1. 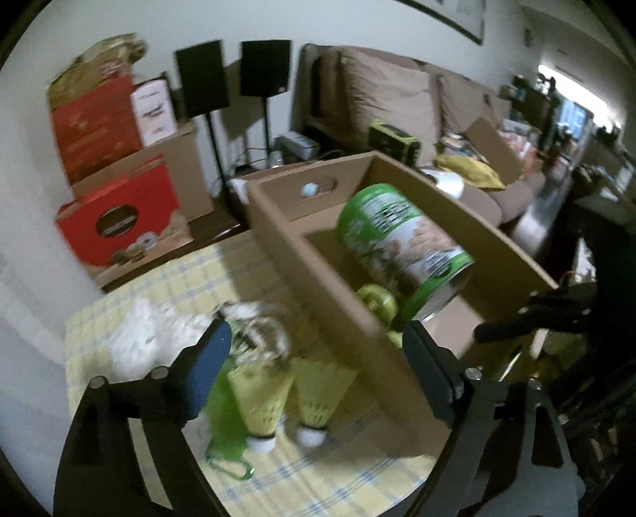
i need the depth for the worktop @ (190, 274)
around 31.0 centimeters
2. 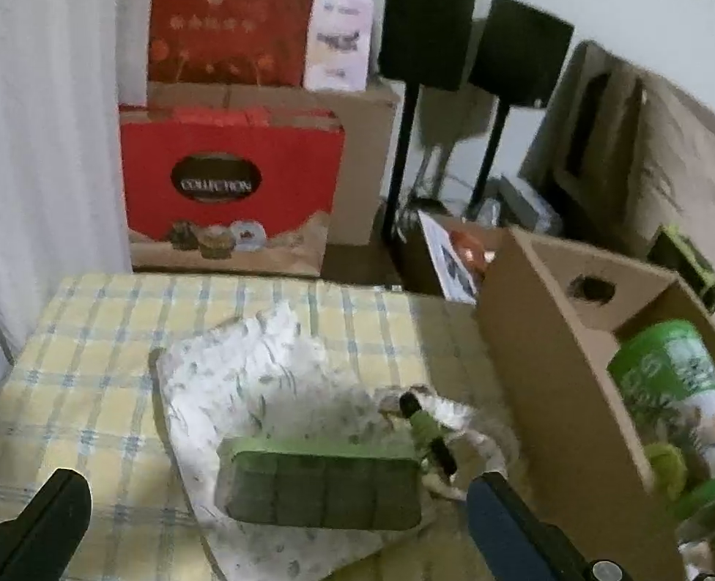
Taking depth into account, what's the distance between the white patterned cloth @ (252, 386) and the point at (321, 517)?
around 9.2 centimeters
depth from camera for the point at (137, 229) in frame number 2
around 58.7 centimeters
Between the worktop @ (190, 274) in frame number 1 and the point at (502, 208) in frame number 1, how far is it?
around 121.9 centimeters
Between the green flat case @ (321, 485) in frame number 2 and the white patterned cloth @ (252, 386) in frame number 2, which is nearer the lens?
the green flat case
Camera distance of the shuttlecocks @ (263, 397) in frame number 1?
around 16.8 centimeters
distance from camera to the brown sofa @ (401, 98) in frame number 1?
around 83.6 centimeters
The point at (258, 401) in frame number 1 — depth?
around 16.6 centimeters
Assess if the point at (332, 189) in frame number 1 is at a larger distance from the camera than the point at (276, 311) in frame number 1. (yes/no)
yes
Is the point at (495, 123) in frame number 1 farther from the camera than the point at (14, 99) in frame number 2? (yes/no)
yes
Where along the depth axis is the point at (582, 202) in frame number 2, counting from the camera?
around 90.1 centimeters
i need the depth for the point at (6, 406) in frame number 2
around 23.0 centimeters
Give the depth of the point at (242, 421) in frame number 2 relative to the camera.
around 25.5 centimeters
